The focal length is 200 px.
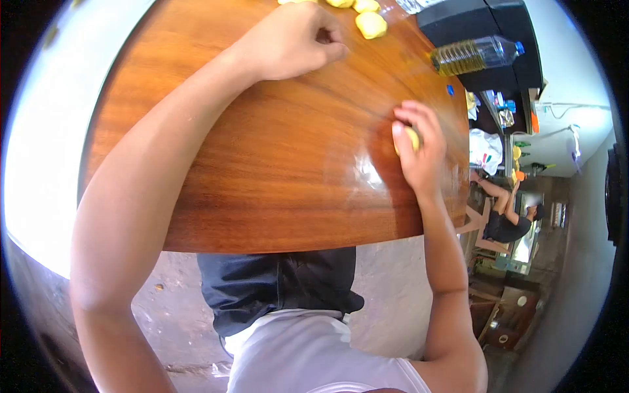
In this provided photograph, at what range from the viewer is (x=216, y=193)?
0.17 meters

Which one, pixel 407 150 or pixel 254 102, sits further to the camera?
pixel 407 150

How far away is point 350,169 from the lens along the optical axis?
244mm

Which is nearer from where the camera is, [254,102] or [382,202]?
[254,102]

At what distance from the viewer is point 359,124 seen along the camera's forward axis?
0.806ft

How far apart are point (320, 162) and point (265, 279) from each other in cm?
26.7

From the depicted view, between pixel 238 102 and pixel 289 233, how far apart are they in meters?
0.14

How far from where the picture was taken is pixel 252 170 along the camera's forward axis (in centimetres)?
18.4

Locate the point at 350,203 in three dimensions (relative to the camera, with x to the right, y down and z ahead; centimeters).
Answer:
(4.5, 1.1, 24.6)

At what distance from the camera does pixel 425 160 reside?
0.25m

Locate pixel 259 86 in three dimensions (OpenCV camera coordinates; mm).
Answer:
(-56, -110, 178)

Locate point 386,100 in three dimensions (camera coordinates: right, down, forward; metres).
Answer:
(0.110, -0.142, 0.267)

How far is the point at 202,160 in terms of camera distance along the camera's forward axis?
0.525 feet

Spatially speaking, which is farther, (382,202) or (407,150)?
(382,202)

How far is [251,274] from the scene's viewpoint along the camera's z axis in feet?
1.17

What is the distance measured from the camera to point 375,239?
0.28 metres

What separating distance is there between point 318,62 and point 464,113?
56.5cm

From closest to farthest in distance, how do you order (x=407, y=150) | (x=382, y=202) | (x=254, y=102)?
(x=254, y=102) < (x=407, y=150) < (x=382, y=202)

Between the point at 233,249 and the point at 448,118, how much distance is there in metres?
0.50

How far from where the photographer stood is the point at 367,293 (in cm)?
133.1

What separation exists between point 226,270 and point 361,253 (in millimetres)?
1048

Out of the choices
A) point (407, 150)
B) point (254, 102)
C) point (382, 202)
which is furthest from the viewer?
point (382, 202)

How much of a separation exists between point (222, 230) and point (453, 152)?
19.96 inches
